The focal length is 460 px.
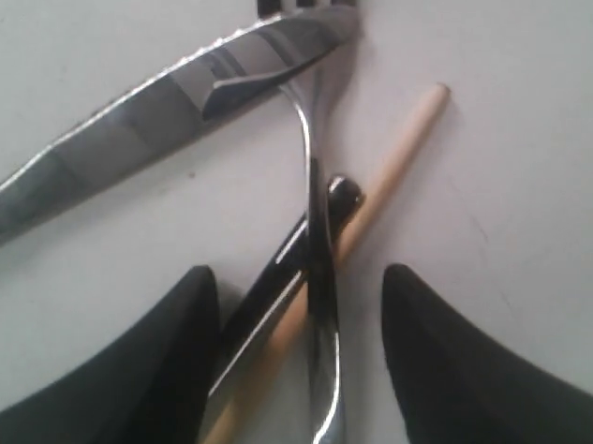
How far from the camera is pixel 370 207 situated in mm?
120

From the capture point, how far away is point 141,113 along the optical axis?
113mm

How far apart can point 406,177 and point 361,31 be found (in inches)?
1.53

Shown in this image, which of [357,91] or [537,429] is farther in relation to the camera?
[357,91]

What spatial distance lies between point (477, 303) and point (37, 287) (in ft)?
0.391

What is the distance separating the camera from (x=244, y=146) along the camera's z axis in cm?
11.8

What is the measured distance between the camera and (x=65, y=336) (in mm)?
128

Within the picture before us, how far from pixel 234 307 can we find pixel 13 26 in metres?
0.089

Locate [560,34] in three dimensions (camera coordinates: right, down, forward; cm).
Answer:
(6.7, -4.8, 11.7)

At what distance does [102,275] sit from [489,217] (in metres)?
0.105

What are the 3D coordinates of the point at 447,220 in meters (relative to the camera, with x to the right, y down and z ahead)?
(0.040, 0.000, 0.125)

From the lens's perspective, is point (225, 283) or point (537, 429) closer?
point (537, 429)

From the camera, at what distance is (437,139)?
0.394ft

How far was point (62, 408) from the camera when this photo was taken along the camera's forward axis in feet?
0.217

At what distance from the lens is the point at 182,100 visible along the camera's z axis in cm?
11.2

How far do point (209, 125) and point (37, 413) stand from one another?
7.3cm

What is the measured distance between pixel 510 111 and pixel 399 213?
3.9cm

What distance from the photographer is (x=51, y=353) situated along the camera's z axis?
0.129m

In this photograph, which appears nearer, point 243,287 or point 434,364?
point 434,364

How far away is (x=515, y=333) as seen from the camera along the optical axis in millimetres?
131

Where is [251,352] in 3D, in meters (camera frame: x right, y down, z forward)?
(-0.012, 0.035, 0.125)
